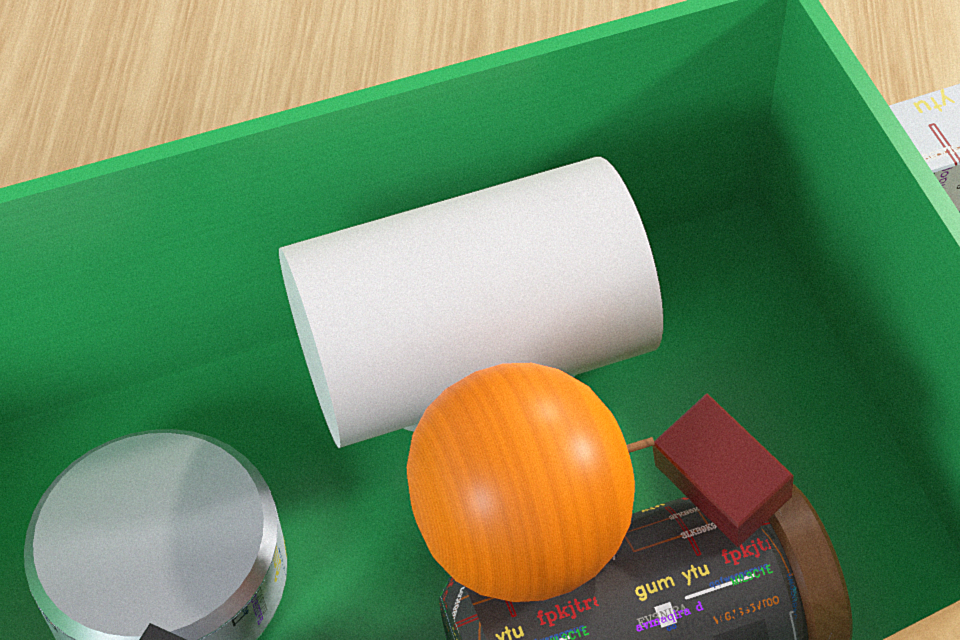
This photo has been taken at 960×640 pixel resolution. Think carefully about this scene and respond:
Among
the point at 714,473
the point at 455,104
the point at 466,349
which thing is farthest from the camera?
the point at 455,104

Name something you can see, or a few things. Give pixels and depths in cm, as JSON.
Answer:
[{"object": "can", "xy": [157, 542], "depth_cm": 57.7}]

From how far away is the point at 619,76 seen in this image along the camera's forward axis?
61.1cm

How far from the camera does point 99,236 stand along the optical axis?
585mm

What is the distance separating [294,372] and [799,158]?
0.672ft

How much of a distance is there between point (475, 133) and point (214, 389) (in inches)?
5.58

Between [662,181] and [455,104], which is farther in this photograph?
[662,181]

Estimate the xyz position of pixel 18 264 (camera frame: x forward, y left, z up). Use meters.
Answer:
(0.583, 0.155, 0.019)

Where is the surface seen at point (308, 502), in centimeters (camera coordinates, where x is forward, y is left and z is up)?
(62.4, 6.2, -6.6)

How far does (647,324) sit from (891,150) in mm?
97

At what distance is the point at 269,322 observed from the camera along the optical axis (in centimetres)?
65.4

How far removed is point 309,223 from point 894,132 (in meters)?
0.20

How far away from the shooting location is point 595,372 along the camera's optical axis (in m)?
0.65

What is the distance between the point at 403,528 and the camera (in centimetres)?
61.7

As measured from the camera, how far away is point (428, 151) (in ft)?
1.99

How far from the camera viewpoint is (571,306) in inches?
21.97

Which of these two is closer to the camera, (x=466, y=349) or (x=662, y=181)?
(x=466, y=349)

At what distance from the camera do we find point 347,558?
61.0 centimetres
